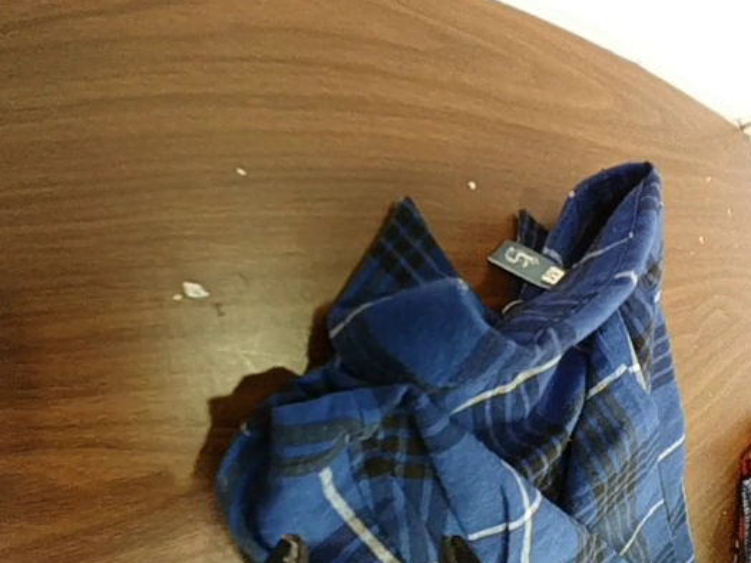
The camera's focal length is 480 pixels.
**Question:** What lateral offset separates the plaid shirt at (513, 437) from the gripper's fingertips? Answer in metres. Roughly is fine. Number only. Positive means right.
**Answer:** 0.06

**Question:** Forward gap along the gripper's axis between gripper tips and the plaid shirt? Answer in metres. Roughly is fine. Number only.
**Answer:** 0.10

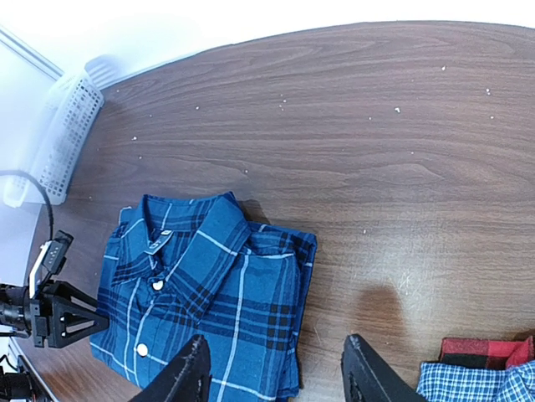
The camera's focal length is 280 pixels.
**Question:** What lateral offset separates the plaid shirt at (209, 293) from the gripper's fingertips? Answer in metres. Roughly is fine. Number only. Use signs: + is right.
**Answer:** -0.06

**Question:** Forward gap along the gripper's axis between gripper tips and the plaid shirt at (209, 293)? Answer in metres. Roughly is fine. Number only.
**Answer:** 0.13

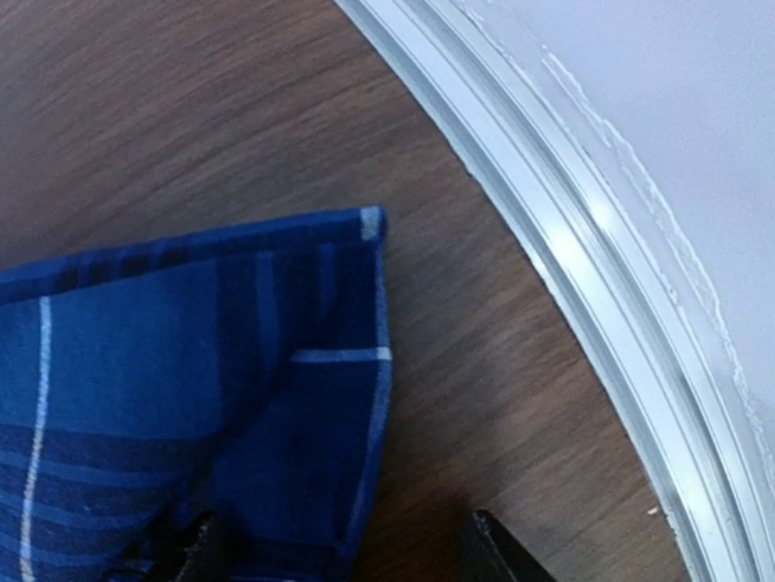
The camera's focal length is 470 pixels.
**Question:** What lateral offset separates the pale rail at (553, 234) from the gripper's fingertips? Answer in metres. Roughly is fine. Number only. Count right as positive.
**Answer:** 0.05

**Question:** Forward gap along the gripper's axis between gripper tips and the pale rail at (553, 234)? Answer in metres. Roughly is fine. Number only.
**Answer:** 0.04

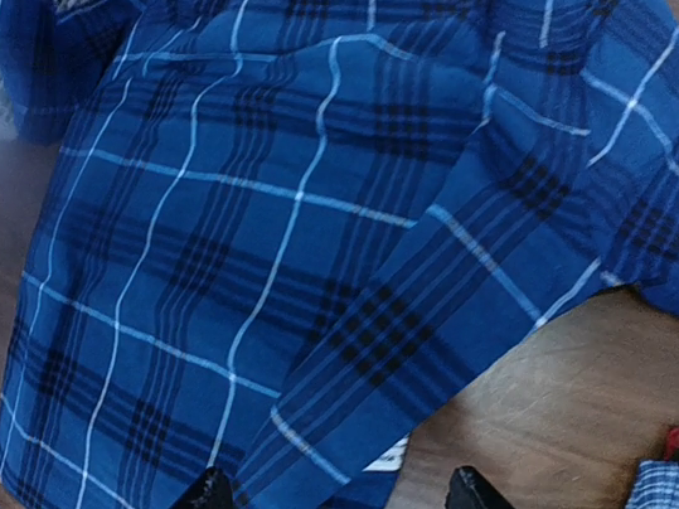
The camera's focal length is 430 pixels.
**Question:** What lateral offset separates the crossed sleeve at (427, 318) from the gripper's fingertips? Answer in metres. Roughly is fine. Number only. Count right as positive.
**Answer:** 0.04

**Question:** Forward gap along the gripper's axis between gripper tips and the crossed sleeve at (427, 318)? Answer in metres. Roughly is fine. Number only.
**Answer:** 0.11

